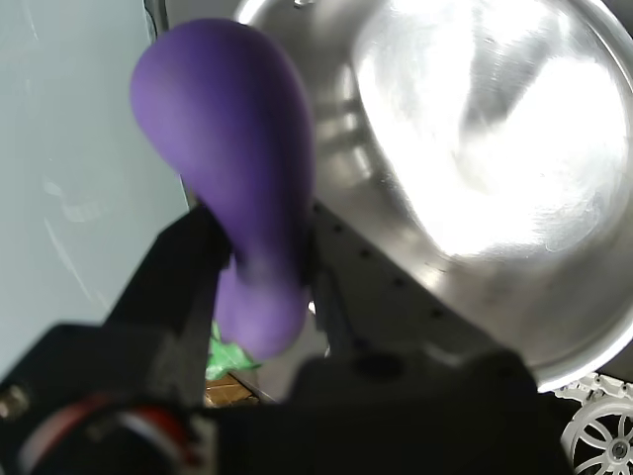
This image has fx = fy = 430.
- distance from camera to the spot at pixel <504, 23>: 6.9 in
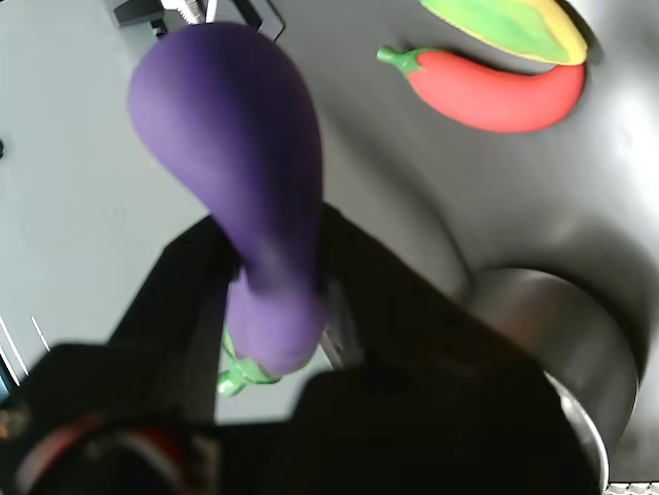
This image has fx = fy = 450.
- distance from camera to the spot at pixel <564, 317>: 9.3 in
